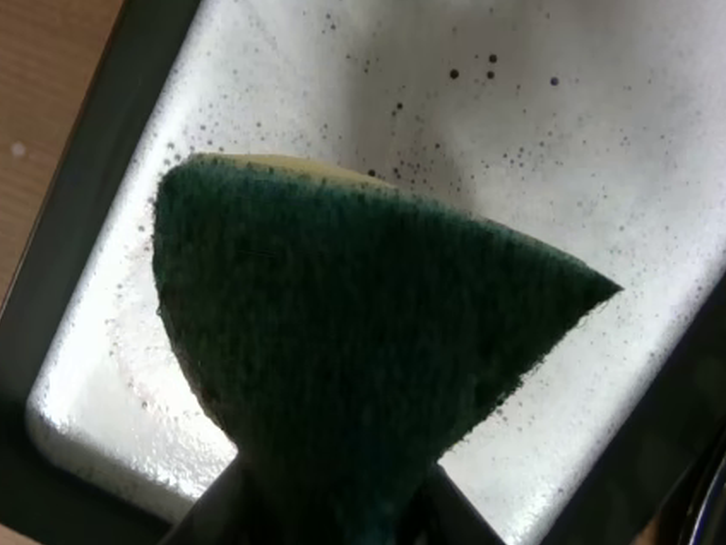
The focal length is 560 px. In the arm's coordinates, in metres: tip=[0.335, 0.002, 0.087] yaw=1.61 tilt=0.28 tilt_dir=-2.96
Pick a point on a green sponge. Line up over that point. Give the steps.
Green sponge: at (348, 353)
Going straight down, the gripper lands at: (330, 482)
Gap right in the picture ≈ 0.003 m
Gap up in the picture ≈ 0.029 m
Picture right, in the arm's axes = (cos(yaw), sin(yaw)) = (cos(1.61), sin(1.61)) = (-0.039, 0.999)
Picture up, in the arm's axes = (-sin(yaw), cos(yaw)) = (-0.999, -0.039)
Move = gap right × picture right + gap up × picture up = 0.003 × (-0.039, 0.999) + 0.029 × (-0.999, -0.039) = (-0.029, 0.002) m
Goal = tip + move = (0.335, 0.002) + (-0.029, 0.002) = (0.306, 0.004) m
Length of the move = √((-0.029)² + 0.002²) = 0.029 m
Lined up before the move (within 0.02 m)? 0.029 ≥ 0.02, so no
